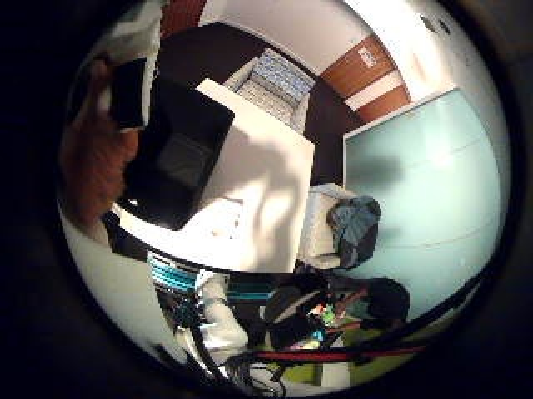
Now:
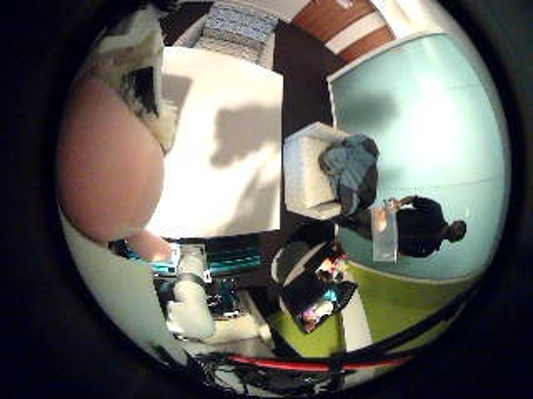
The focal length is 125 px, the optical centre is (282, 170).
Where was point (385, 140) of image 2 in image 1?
[388, 201]
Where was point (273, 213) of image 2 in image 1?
[291, 258]
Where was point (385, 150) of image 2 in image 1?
[387, 211]
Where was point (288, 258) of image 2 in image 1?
[282, 300]
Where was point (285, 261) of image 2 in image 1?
[278, 303]
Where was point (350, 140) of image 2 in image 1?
[357, 200]
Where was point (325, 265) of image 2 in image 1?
[317, 309]
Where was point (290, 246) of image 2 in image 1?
[284, 291]
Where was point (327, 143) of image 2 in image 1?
[336, 201]
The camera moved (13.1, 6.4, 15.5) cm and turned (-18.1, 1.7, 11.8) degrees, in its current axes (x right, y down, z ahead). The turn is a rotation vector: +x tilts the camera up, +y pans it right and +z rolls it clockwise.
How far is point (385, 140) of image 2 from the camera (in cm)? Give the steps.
Same point in image 1: (388, 201)
Lens distortion: too large to triangulate
Depth ~ 142.3 cm
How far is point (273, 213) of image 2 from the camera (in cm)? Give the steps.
Same point in image 1: (291, 258)
Lens distortion: too large to triangulate
Depth ~ 51.3 cm
